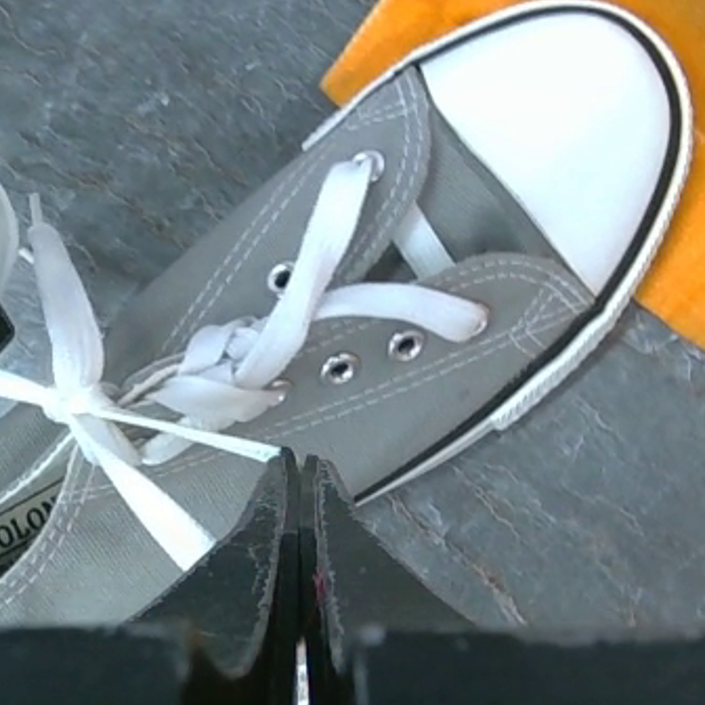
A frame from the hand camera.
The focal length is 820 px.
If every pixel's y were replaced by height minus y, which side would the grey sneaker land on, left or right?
right
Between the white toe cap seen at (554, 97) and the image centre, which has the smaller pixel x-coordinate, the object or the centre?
the centre
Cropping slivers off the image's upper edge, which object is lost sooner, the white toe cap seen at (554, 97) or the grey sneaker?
the white toe cap
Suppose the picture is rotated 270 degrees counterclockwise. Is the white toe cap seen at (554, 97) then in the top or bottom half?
bottom
